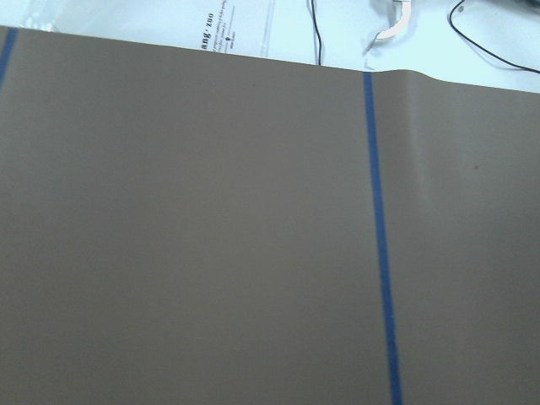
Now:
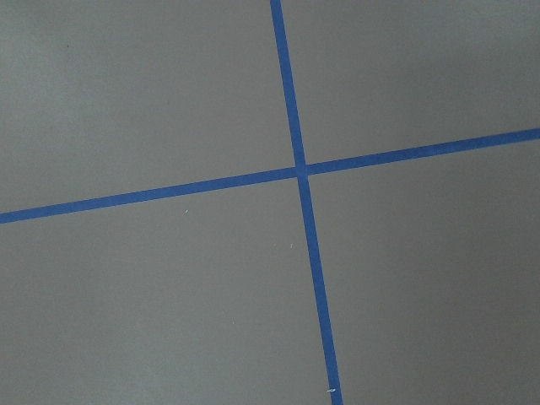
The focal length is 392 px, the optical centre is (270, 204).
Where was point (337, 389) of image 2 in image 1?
out of view
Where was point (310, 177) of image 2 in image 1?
out of view
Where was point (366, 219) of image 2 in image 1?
out of view
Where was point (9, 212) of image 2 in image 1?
out of view
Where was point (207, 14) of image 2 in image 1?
out of view
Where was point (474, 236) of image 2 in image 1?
out of view
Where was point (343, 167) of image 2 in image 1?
out of view
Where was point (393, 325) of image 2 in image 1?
out of view
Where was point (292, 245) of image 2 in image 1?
out of view
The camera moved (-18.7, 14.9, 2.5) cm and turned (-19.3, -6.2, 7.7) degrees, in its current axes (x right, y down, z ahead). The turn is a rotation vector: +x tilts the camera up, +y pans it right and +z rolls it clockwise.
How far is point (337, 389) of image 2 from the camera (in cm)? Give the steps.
Same point in image 1: out of view, so can't triangulate
Estimated depth ≈ 35.9 cm
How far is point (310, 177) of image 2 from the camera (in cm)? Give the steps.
Same point in image 1: out of view, so can't triangulate
Estimated depth ≈ 36.5 cm
